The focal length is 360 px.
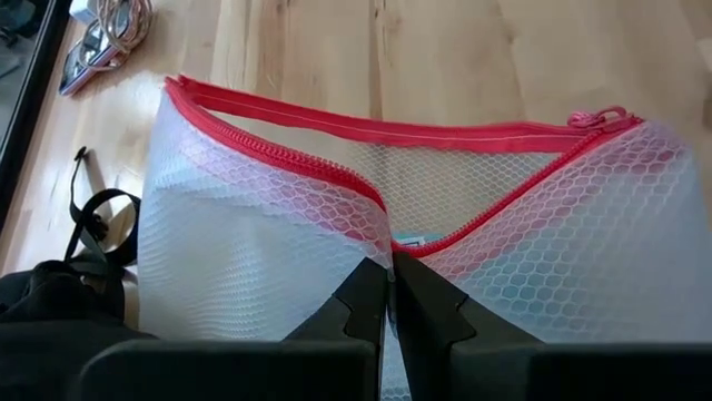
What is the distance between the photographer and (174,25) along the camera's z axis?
415 mm

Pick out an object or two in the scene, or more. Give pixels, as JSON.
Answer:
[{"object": "clear pink-edged mesh zip pouch", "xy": [423, 240]}]

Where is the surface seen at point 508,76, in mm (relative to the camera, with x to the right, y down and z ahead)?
(96, -80, 227)

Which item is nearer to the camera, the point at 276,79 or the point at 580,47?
the point at 580,47

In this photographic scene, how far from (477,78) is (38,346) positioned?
0.300m

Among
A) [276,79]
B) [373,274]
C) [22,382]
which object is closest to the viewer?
[373,274]

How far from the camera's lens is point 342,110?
0.273 meters

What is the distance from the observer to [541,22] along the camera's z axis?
0.229 m

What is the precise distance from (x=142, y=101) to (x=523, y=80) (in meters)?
0.381

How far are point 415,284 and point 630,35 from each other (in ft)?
0.728

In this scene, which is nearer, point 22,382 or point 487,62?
point 22,382

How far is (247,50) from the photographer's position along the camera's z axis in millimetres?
344

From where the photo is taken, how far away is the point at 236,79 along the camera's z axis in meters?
0.336

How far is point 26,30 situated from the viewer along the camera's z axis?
9.613 ft

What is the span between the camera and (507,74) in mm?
228

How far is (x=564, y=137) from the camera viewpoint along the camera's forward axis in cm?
19.7

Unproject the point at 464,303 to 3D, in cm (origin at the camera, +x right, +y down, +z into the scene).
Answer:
(2.1, 2.0, 7.1)

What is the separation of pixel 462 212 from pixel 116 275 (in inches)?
11.11
